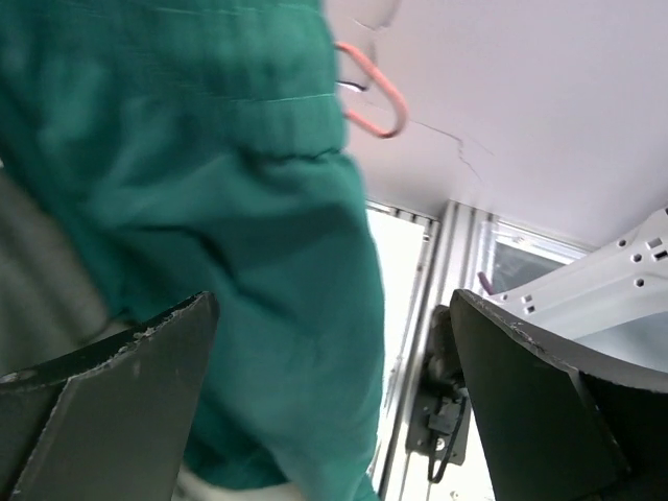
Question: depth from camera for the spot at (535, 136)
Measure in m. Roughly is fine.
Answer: 0.56 metres

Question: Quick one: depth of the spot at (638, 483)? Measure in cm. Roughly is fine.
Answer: 6 centimetres

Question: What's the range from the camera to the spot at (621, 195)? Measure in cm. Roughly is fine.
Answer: 58 centimetres

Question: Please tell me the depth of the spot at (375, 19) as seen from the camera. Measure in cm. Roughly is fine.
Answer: 51 centimetres

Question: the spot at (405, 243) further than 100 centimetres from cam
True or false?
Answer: false

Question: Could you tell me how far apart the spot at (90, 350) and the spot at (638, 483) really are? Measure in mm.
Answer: 108 millimetres

